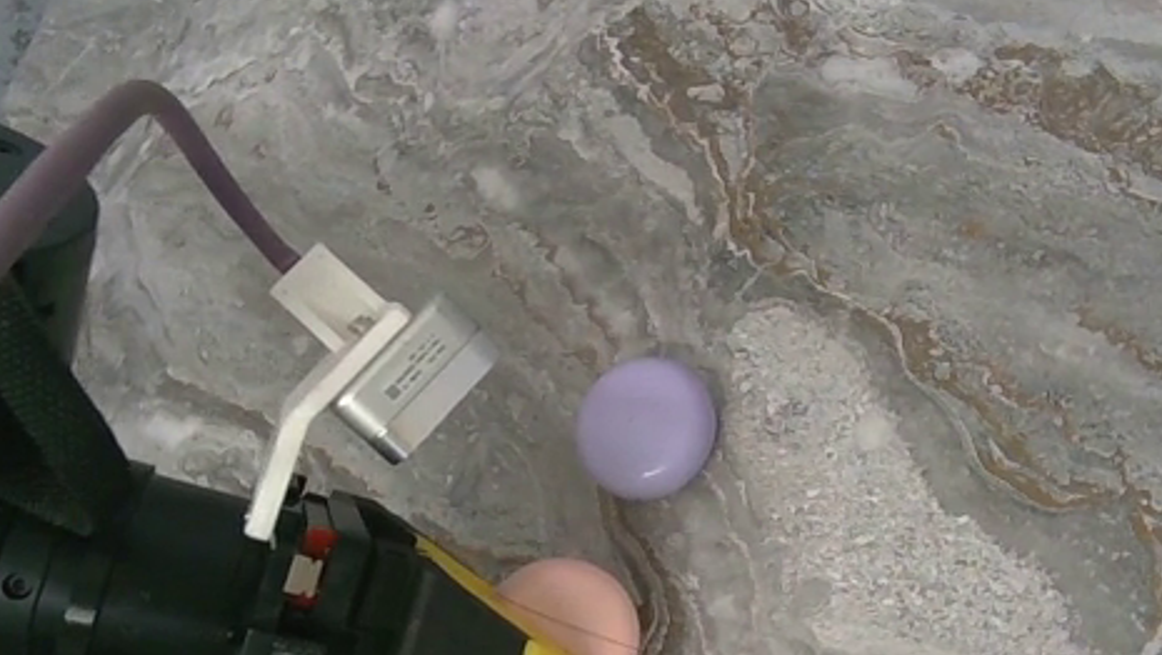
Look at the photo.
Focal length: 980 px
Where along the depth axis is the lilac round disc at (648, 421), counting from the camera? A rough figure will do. 32 centimetres
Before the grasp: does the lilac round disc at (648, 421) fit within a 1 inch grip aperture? nope
